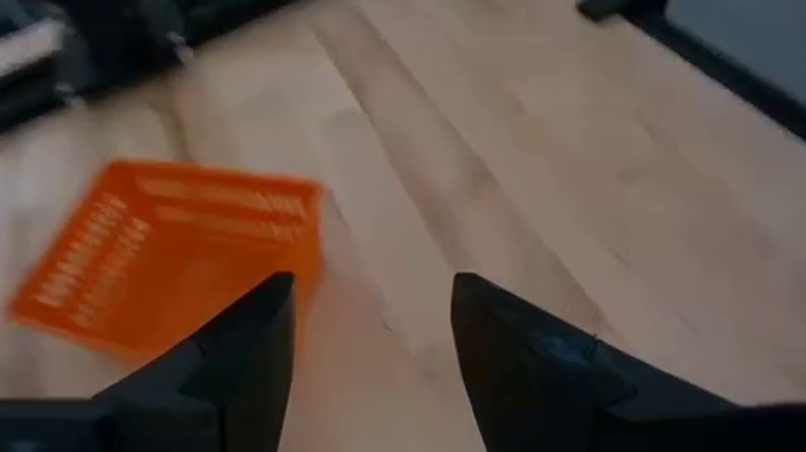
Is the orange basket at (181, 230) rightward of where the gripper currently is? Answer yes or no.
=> no
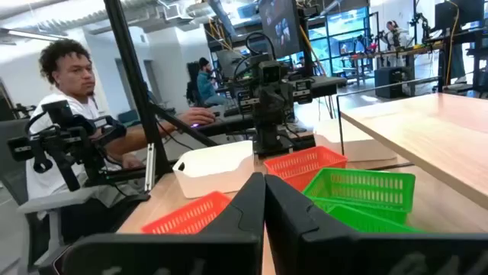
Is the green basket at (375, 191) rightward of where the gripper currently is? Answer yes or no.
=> yes
